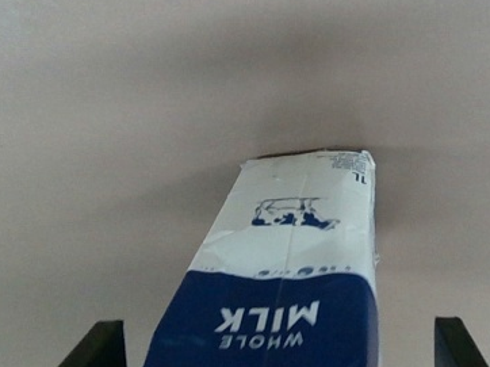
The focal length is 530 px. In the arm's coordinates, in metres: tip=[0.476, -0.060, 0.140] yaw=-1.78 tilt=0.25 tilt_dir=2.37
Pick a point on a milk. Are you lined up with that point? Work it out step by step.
Milk: pixel (291, 285)
Spot straight below the gripper: (327, 160)
Gap right in the picture ≈ 0.003 m
Gap up in the picture ≈ 0.011 m, after correcting for the viewing angle (in raw pixels, the point is below the landing spot)
Picture right, in the arm's axes = (cos(yaw), sin(yaw)) = (cos(-1.78), sin(-1.78)) = (-0.208, -0.978)
Picture up, in the arm's axes = (-sin(yaw), cos(yaw)) = (0.978, -0.208)
Move = gap right * picture right + gap up * picture up = 0.003 * (-0.208, -0.978) + 0.011 * (0.978, -0.208) = (0.010, -0.005) m
Goal = tip + move = (0.476, -0.060) + (0.010, -0.005) = (0.486, -0.065) m
Length of the move = sqrt(0.010^2 + (-0.005)^2) = 0.011 m
Lined up (within 0.02 m)? 0.011 < 0.02, so yes
